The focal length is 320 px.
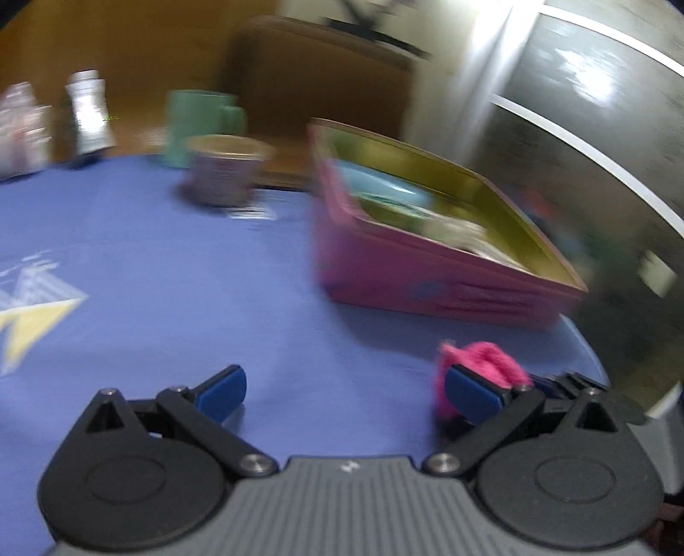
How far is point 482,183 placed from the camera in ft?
1.588

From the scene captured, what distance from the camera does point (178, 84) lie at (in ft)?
1.118

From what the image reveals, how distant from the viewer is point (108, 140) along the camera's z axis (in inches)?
12.52

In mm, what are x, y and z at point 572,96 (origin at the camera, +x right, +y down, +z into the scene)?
(418, -372, 401)

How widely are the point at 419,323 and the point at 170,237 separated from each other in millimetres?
209

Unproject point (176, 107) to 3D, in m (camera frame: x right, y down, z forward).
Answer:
(-0.207, -0.222, 0.290)

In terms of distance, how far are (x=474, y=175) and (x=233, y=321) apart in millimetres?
468

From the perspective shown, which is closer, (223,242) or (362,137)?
(223,242)

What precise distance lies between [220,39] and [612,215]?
68.7cm

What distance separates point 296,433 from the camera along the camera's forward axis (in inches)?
5.81

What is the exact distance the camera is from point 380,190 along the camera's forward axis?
12.81 inches

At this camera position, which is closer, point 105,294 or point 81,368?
point 81,368

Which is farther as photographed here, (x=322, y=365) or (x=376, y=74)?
(x=376, y=74)

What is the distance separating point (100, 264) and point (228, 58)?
0.363 m

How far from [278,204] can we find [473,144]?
51.0 cm

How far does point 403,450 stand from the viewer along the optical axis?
0.522ft

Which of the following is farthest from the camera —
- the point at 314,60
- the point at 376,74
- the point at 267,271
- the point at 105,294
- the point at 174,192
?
the point at 376,74

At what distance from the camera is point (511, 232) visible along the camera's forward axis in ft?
1.392

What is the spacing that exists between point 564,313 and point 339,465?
1.050 feet

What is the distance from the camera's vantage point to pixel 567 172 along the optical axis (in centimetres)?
45.5

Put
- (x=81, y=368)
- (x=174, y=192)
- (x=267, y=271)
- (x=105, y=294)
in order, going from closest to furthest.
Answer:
(x=81, y=368) → (x=105, y=294) → (x=267, y=271) → (x=174, y=192)

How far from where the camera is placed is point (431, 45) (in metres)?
0.476

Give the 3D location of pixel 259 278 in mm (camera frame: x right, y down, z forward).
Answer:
(-65, -11, 223)
